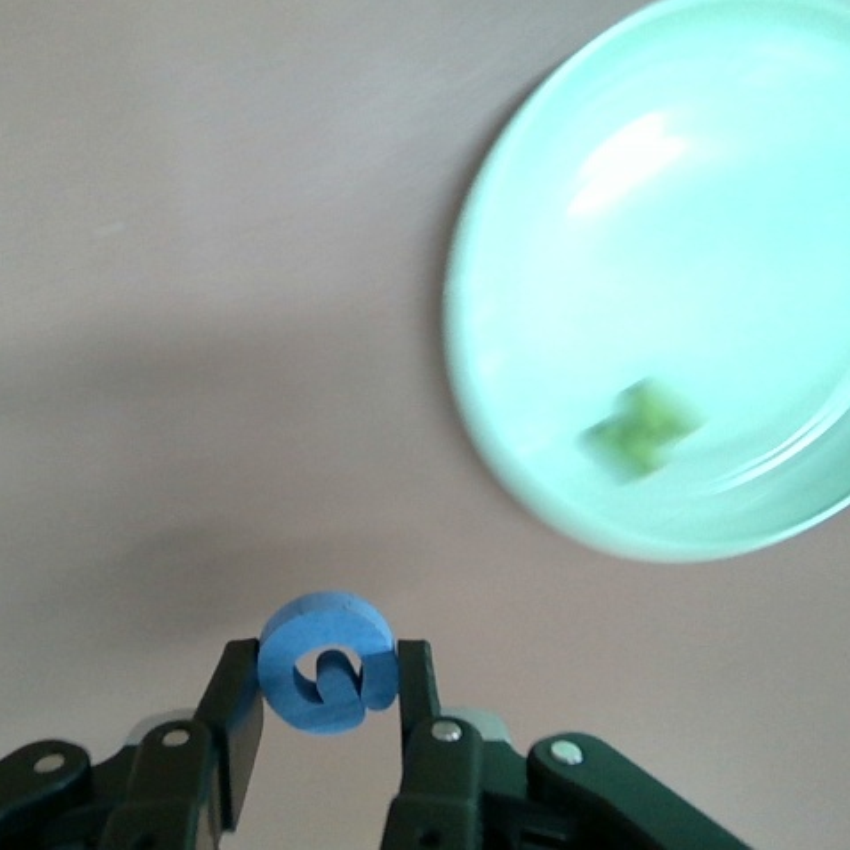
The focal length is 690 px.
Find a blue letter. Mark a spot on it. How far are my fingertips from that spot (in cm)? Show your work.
Where the fingertips would meet: at (327, 676), depth ≈ 16.4 cm
Blue letter: at (326, 662), depth ≈ 14.9 cm
Forward = object depth - fingertip depth = 14.9 - 16.4 = -1.5 cm
Right of the fingertips ≈ 0.1 cm
Down from the fingertips ≈ -0.8 cm
Straight-line distance = √(forward² + right² + down²) = √((-1.5)² + 0.1² + (-0.8)²) = 1.7 cm
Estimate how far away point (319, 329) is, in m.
0.25
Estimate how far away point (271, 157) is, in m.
0.24
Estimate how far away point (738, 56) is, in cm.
23.5
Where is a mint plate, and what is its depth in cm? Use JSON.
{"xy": [724, 281], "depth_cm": 25.9}
